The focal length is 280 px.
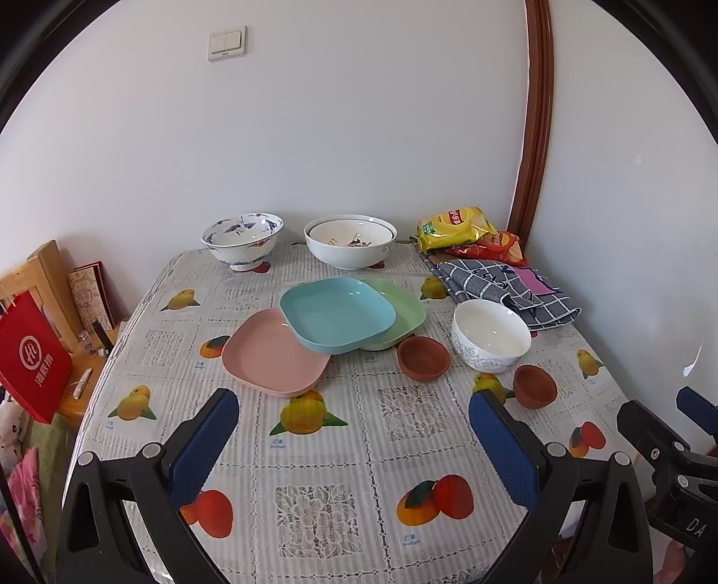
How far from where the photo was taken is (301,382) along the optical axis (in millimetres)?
332

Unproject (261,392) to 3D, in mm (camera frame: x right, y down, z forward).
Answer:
(-117, 100, 325)

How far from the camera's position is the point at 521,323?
363 millimetres

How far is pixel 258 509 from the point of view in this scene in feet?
0.684

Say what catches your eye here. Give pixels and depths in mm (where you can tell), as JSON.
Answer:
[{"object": "plain white bowl", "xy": [491, 334], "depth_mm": 387}, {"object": "blue plate", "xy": [337, 315], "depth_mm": 397}, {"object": "red snack bag", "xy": [503, 244], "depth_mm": 577}, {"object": "green plate", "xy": [404, 310], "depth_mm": 452}, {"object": "gray checked cloth", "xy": [506, 287]}, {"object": "table", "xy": [359, 449], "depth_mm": 272}]

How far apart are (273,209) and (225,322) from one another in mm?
335

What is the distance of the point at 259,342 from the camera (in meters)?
0.378

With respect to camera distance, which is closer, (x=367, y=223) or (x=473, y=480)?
(x=473, y=480)

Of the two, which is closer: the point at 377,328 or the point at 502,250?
the point at 377,328

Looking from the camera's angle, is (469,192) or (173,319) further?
(469,192)

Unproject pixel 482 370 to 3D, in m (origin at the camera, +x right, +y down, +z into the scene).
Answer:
(0.171, 0.077, 0.338)

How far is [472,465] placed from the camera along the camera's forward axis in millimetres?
254

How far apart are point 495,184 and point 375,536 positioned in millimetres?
838

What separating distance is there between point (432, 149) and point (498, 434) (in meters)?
0.695

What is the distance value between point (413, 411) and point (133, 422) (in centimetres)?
36.5

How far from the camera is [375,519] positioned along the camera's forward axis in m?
0.210

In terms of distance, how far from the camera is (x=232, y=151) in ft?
1.696

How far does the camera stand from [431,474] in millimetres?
249
